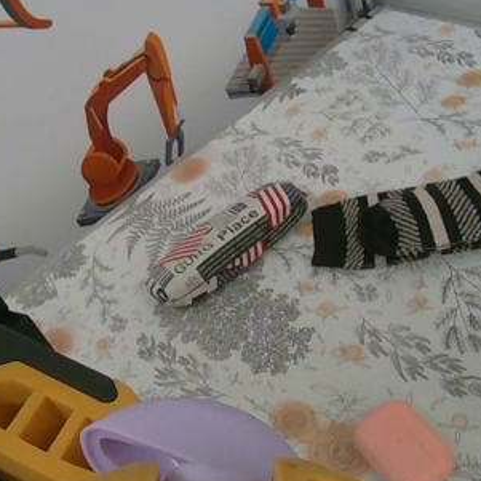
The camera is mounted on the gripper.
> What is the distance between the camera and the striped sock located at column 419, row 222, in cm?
Roughly 50.6 cm.
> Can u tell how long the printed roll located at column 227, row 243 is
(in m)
About 0.160 m, I think.
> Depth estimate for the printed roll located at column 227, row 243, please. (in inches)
The depth is 21.2 in.
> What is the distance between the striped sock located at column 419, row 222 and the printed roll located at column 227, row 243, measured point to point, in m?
About 0.158 m apart.
